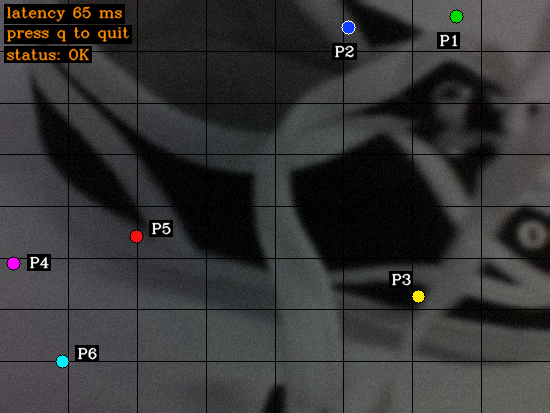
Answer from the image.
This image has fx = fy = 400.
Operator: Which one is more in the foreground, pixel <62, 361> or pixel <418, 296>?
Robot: Pixel <418, 296>.
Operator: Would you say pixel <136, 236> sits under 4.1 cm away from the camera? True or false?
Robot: False.
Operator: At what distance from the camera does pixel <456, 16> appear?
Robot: Approx. 18.3 cm.
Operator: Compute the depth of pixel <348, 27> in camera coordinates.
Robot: Approx. 8.2 cm.
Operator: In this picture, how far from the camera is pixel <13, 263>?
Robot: Approx. 13.1 cm.
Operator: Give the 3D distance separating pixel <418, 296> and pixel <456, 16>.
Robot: Approx. 16.7 cm.
